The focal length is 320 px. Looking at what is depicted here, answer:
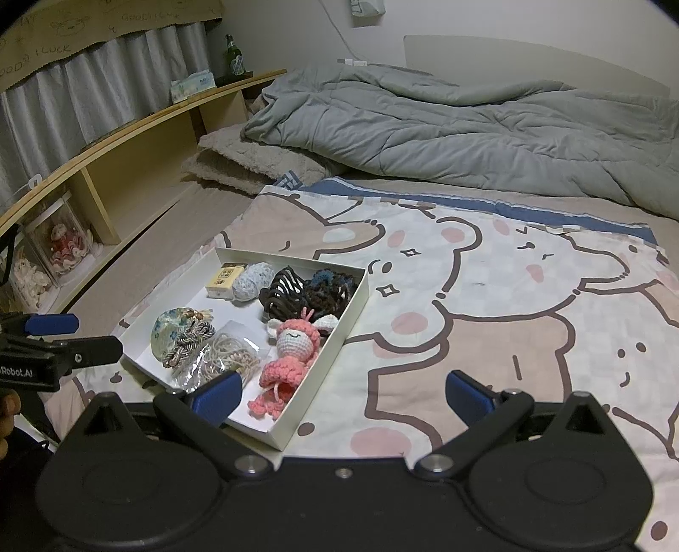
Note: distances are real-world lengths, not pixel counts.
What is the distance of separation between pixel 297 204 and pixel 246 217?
0.120 metres

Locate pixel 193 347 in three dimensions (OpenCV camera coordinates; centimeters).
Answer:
(-21.0, 7.2, 39.6)

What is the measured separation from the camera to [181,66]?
0.951 m

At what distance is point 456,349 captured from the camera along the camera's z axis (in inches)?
14.77

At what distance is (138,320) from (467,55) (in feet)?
4.297

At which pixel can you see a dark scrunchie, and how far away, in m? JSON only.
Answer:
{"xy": [331, 287], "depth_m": 0.419}

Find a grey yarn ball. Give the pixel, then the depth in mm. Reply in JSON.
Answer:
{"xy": [253, 279], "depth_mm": 485}

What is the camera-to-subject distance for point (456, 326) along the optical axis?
0.402m

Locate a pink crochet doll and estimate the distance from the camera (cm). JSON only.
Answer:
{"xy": [289, 353], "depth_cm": 36.4}

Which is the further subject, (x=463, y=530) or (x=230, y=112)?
(x=230, y=112)

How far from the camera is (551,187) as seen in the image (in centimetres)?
63.4

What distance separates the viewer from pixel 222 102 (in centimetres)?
103.5

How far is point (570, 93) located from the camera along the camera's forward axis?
69.8 cm

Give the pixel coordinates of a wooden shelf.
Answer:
(127, 145)

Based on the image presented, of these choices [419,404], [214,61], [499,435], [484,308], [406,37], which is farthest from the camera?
[214,61]

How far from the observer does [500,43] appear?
30.97 inches

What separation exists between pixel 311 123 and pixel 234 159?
23.8 cm

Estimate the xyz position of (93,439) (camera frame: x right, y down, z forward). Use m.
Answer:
(-0.059, 0.034, 0.050)

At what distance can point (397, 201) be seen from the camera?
0.639m

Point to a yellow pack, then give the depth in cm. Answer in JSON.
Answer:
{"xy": [225, 278], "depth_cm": 51.6}

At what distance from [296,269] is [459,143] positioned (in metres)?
0.549

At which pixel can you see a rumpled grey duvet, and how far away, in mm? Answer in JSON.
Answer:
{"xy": [488, 123], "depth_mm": 773}

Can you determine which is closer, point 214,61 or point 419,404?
point 419,404
